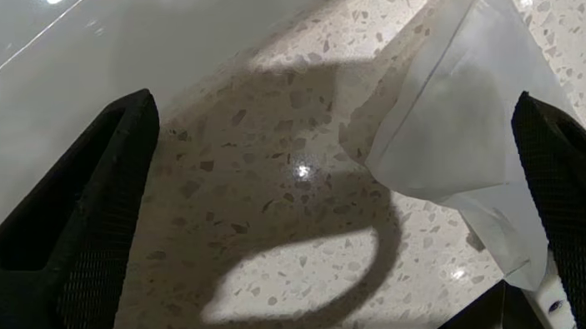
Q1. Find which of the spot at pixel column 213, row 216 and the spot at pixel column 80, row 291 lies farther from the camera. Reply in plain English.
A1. The spot at pixel column 213, row 216 sits farther back.

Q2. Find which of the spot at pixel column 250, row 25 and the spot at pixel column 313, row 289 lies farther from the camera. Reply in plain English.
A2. The spot at pixel column 313, row 289 sits farther back.

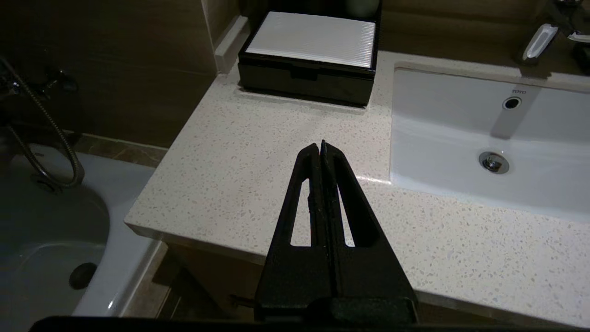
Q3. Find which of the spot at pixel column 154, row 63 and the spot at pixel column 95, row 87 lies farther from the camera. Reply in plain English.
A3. The spot at pixel column 95, row 87 sits farther back.

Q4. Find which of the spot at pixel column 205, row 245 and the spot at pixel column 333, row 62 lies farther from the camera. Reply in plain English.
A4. The spot at pixel column 333, row 62 sits farther back.

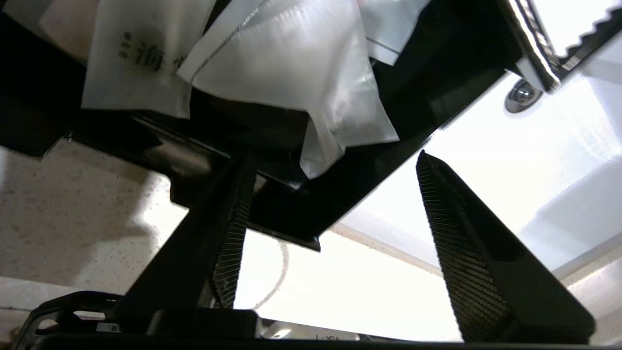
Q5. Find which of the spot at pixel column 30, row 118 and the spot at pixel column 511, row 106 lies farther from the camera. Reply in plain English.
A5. The spot at pixel column 511, row 106 sits farther back.

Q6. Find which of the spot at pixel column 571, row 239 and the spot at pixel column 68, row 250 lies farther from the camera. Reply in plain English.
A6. The spot at pixel column 571, row 239 sits farther back.

